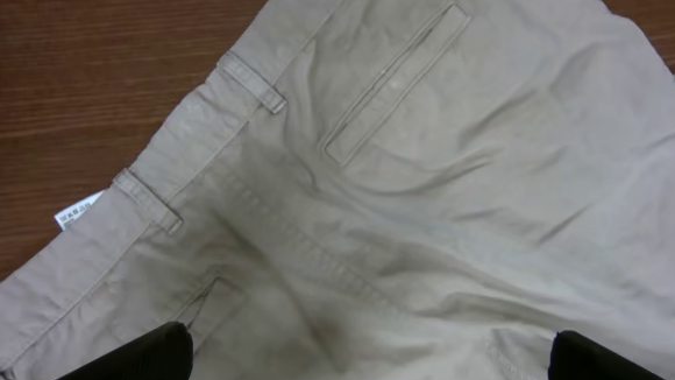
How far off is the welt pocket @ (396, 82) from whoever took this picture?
Approx. 28.7 cm.
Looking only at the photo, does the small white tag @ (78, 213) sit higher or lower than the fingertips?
Higher.
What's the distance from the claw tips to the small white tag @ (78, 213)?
Approx. 26.2 cm.
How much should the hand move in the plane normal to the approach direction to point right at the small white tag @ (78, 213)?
20.4 cm to the left / 4.3 cm down.
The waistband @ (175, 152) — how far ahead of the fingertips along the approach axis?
Approx. 18.5 cm.
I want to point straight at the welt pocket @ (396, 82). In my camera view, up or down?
Up.
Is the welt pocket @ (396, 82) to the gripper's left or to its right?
Right.
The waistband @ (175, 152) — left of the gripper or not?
Yes.
